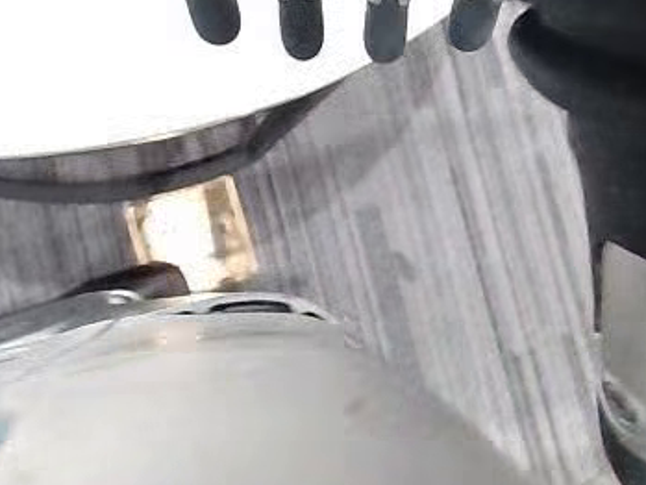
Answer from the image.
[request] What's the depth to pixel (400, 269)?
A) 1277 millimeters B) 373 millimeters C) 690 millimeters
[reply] C
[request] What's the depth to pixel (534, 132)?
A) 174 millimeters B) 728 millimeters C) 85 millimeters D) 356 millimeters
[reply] B
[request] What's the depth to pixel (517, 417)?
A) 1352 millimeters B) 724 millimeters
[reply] B
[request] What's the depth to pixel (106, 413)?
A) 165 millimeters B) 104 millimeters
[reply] A
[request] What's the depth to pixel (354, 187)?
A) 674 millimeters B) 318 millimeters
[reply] A
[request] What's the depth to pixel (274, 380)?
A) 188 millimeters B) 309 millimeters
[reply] A
